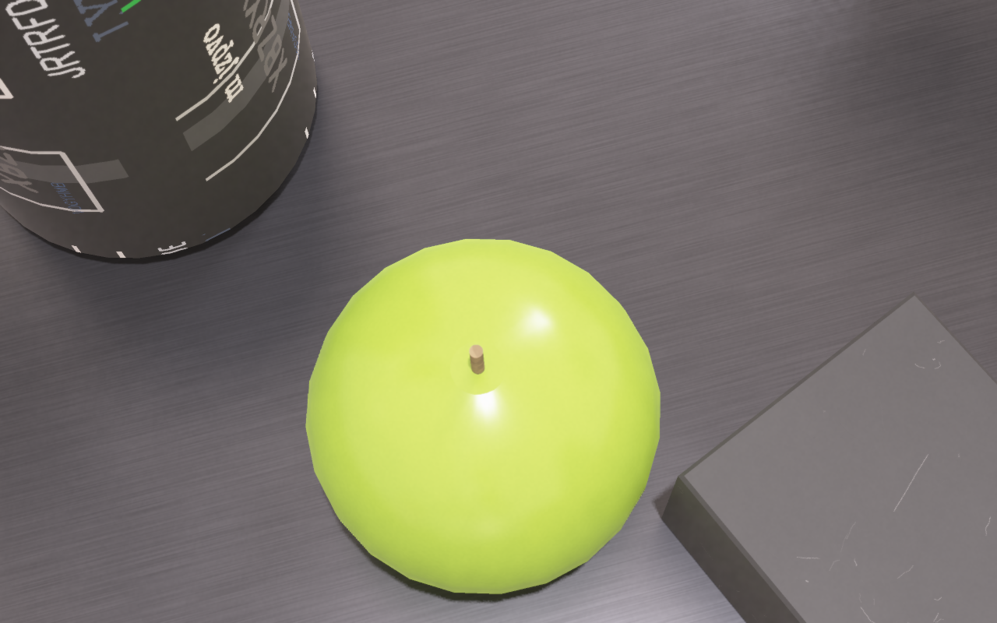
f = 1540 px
> Which is closer to where the photo was taken from, the point at (768, 63) or the point at (919, 488)?
The point at (919, 488) is closer to the camera.
> Distance of the point at (52, 37) from the lens? Answer in cm.
About 26.1 cm.
> Please report the distance between the lens and the point at (993, 530). Answer in cm.
Depth: 29.2 cm.
> Tell me how far into the scene the point at (625, 364) sits, measured from the camera. Answer in cm.
Close to 29.3 cm.
> From where this photo was taken, how far away is the point at (861, 506)? Answer in cm.
29.4 cm, roughly.
> Give an estimate of the distance between the point at (919, 488) and the point at (52, 37). Answer in cm.
Estimated: 17.9 cm.
> Distance of the point at (704, 552) from camera < 18 cm? Return a boolean.
false
